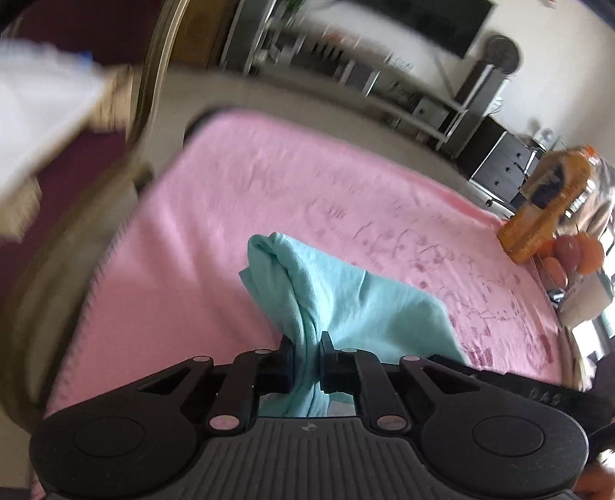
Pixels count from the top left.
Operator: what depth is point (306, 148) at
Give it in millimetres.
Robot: Around 411mm.
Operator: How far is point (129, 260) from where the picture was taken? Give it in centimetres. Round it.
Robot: Maybe 19cm.
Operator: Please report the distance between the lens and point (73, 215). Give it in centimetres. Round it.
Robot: Roughly 17cm from the viewpoint.
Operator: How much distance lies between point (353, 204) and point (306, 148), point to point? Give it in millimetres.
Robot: Roughly 130mm.
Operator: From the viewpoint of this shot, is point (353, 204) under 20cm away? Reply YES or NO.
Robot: NO
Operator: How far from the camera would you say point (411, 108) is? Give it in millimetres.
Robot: I'd estimate 1972mm.
